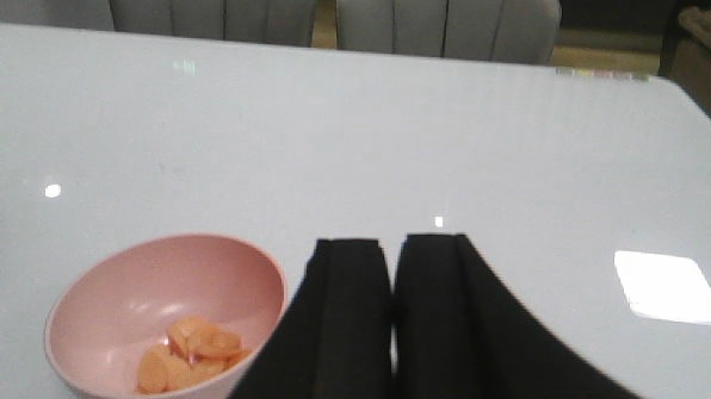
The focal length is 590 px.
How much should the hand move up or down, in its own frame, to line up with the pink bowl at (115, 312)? down by 0.173 meters
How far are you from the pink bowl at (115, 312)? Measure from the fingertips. 0.318 meters
